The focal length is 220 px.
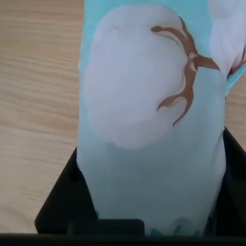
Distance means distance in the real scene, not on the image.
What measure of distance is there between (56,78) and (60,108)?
3.4cm

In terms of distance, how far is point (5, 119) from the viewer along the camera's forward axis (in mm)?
233

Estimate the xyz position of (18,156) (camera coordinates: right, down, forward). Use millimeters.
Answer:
(-98, 32, 219)

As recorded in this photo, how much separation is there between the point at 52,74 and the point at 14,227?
0.148 m

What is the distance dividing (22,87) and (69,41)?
0.229ft

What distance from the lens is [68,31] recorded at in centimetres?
25.2

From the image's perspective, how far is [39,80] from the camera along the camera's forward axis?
240mm

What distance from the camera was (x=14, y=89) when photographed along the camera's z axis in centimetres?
24.2

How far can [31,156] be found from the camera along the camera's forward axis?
0.217 m

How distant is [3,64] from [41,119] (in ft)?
0.273

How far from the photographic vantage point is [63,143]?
21.6cm

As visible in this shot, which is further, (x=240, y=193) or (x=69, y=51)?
(x=69, y=51)

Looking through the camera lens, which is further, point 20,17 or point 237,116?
point 20,17

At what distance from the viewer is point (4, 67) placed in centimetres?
25.3

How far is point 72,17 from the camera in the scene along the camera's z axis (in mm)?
256

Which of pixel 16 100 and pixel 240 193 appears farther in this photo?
pixel 16 100

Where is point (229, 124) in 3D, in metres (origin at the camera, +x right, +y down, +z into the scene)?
(0.098, 0.002, 0.200)
